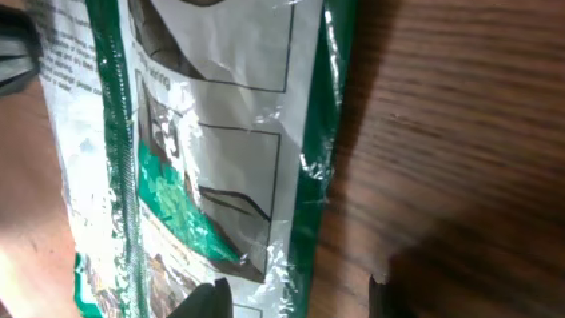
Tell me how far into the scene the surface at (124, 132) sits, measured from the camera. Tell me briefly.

I'd say 12.5 cm.

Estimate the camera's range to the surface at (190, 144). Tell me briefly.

I'd estimate 9.8 cm.

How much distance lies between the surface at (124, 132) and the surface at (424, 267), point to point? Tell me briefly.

roughly 8.8 cm

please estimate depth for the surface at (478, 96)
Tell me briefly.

That's 6.7 cm.

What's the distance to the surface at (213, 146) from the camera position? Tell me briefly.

Its depth is about 9.3 cm.

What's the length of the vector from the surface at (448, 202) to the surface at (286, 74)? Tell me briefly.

~3.7 cm

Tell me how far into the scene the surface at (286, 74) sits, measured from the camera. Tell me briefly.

Roughly 7.9 cm from the viewpoint.

